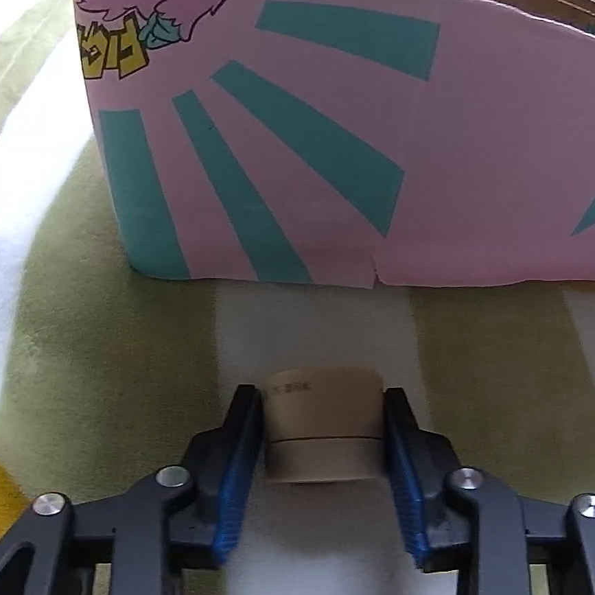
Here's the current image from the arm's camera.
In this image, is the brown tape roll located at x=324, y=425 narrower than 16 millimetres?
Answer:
no
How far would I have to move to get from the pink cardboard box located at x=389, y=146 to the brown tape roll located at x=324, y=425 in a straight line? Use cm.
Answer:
roughly 7.1 centimetres
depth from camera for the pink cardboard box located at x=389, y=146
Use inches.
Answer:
The camera is 4.1 inches from the pink cardboard box located at x=389, y=146.
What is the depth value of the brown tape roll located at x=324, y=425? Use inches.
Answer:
Depth: 3.8 inches.
